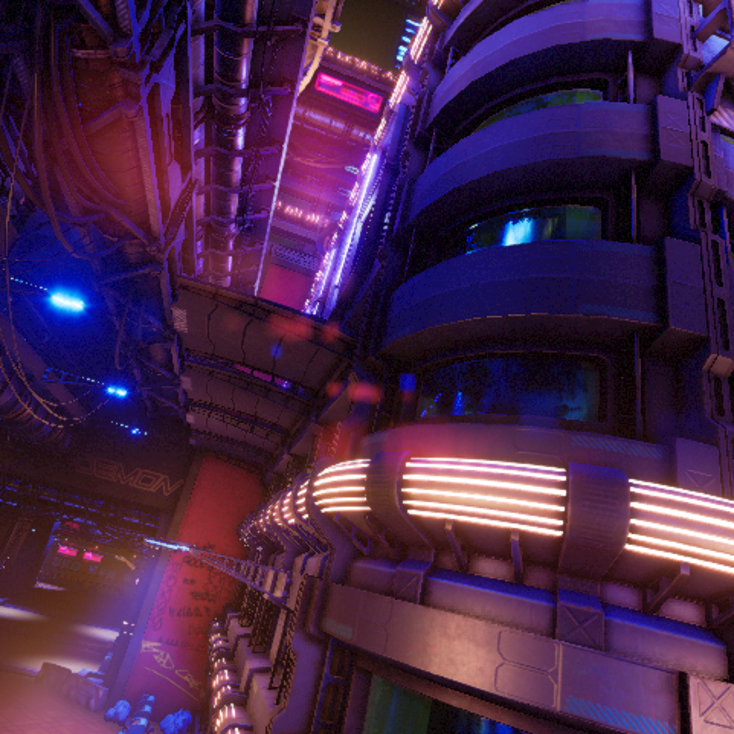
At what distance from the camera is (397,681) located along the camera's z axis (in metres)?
6.33

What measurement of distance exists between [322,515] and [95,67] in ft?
26.5

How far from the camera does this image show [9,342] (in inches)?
617

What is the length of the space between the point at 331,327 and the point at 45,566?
71.9 meters

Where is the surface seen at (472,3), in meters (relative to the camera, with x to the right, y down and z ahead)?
(2.54, -8.93, 12.19)

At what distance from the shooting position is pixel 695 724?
4882 millimetres

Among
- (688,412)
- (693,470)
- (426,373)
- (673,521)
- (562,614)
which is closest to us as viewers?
(673,521)

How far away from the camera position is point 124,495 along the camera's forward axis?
26.5m

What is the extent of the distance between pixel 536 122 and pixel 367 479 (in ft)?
22.7

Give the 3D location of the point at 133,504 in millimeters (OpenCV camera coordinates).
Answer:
(-14444, 8450, 29099)

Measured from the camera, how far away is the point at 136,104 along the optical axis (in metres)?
7.61

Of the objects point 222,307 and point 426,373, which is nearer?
point 426,373

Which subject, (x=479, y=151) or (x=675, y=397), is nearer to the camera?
(x=675, y=397)

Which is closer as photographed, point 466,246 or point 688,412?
point 688,412

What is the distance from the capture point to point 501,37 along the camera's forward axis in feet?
34.5

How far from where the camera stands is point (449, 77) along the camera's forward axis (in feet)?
37.6

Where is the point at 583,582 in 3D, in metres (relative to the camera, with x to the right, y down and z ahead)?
(2.42, 2.43, 5.73)

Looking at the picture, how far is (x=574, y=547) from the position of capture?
5296 millimetres

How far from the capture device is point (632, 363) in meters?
6.81

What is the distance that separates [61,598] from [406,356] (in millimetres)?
55112

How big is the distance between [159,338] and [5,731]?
1576 centimetres

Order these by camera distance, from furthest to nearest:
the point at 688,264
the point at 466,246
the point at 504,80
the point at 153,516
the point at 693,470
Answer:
the point at 153,516 > the point at 504,80 > the point at 466,246 > the point at 688,264 > the point at 693,470

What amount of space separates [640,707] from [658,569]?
1.32 meters
